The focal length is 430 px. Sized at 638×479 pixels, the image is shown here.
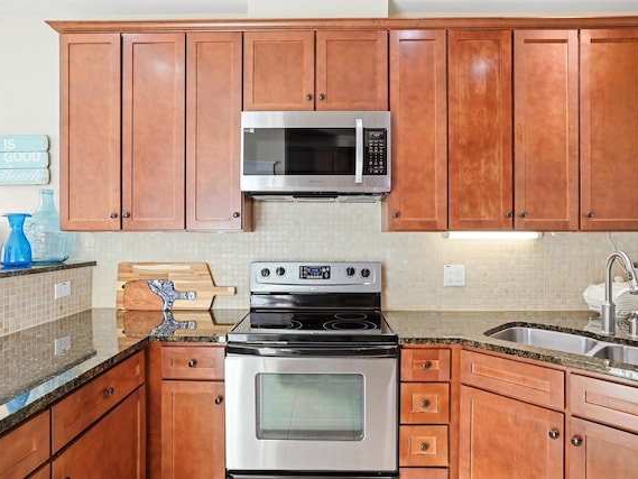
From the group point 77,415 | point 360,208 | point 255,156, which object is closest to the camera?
point 77,415

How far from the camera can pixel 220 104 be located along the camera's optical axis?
2097mm

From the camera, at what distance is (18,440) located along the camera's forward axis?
3.51ft

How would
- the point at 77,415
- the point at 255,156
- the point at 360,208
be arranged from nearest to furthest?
the point at 77,415, the point at 255,156, the point at 360,208

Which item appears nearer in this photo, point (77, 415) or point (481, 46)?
point (77, 415)

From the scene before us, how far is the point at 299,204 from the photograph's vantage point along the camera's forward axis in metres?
2.40

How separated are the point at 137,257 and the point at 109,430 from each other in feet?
3.64

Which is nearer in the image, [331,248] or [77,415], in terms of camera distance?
[77,415]

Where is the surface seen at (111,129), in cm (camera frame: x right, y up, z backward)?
(-103, 54, -211)

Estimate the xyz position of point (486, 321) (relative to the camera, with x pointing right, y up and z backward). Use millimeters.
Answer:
(834, -409, -2130)

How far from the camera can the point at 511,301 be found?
93.6 inches

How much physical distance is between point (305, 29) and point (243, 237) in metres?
1.12

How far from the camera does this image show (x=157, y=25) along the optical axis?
2.08 metres

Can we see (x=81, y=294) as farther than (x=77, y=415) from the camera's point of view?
Yes

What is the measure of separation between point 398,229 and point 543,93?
3.11 feet

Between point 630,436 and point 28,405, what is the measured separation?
5.89 ft

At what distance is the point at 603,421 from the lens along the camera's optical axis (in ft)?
4.76

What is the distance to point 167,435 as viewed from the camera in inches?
71.3

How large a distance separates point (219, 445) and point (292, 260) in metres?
0.99

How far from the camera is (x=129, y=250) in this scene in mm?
2428

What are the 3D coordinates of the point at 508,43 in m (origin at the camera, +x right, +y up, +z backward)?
(0.91, 0.95, -2.06)

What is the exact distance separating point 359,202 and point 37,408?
170cm

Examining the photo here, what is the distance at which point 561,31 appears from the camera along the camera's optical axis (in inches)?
80.6
